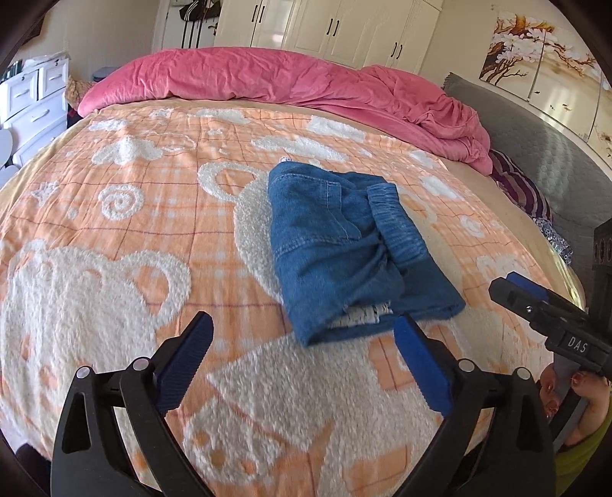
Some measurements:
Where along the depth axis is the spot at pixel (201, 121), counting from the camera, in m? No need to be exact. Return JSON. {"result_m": 0.40}
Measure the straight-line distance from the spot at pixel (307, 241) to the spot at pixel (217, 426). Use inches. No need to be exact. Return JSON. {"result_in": 6}
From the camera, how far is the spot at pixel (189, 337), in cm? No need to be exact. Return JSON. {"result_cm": 9}
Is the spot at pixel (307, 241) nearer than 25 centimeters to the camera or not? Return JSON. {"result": true}
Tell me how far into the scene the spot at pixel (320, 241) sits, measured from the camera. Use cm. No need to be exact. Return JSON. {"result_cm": 17}
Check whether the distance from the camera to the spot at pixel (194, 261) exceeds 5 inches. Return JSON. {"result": true}
